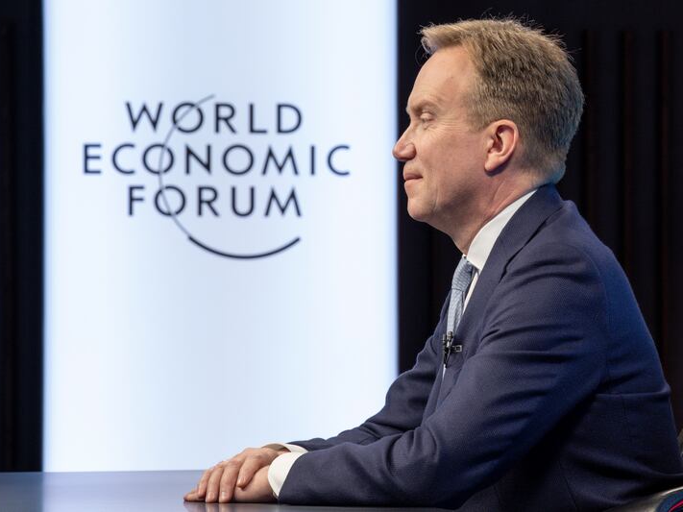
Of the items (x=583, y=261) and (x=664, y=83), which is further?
(x=664, y=83)

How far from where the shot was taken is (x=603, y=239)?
9.40m

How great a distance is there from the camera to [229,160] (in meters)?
9.05

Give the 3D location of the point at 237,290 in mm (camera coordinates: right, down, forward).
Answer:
(-458, 153, 9068)

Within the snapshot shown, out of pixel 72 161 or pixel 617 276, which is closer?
pixel 617 276

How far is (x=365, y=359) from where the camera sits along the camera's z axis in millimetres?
9126

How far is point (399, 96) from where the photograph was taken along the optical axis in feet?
29.8

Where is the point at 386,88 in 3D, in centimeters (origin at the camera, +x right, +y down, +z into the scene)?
(20, -75, 921)

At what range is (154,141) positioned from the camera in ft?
29.6

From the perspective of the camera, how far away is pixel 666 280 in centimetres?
944

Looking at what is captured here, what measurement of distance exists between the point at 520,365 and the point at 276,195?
20.6 feet

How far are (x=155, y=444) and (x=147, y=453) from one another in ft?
0.18

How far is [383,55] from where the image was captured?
30.2 feet

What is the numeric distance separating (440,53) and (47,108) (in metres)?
5.49

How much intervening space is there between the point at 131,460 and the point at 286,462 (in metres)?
6.02

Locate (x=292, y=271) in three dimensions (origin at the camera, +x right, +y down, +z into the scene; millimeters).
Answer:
(-218, 68, 9124)

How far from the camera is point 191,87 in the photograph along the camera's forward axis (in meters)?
9.09

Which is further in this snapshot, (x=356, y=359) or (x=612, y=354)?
(x=356, y=359)

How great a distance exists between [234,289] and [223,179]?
49 centimetres

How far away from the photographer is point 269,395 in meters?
9.03

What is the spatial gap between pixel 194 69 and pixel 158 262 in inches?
34.4
